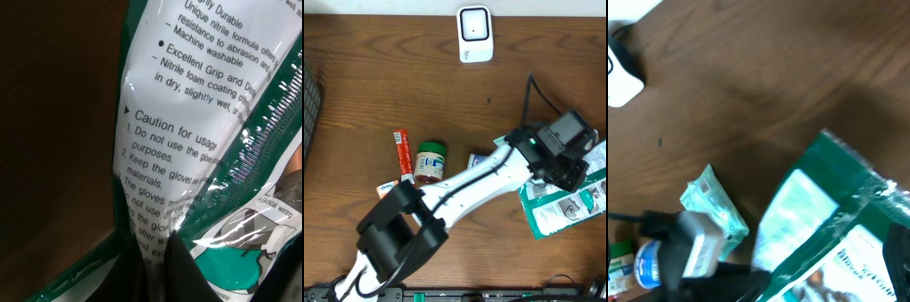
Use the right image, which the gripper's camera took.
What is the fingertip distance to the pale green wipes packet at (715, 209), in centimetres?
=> 34
